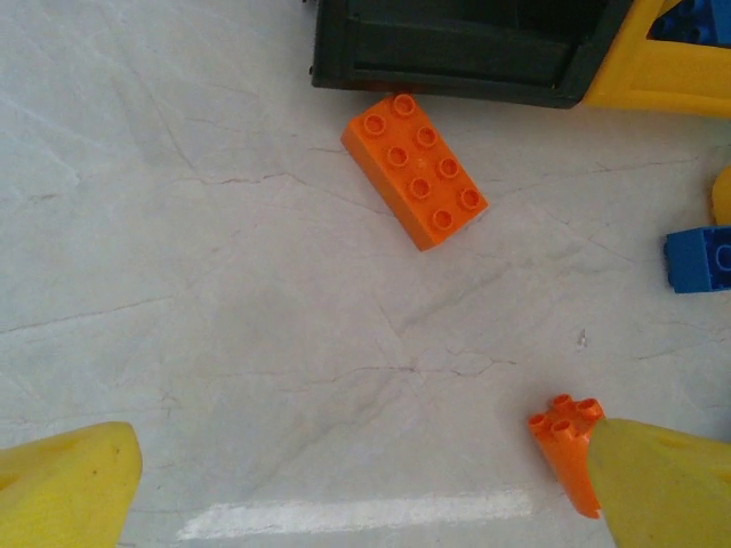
[request] In this shot, which object is closer to the gripper's fingertips, the oblong orange lego located at column 414, row 170 or the black bin located at column 457, row 57?
[reply] The oblong orange lego
[request] In this photo, which way must the black bin located at column 457, row 57 travel vertically to reach the small orange lego located at column 567, row 452: up or down?
[reply] Down
[request] Please indicate whether the robot's gripper is to the left or right of the small orange lego located at column 567, row 452 in the image.
[reply] Left
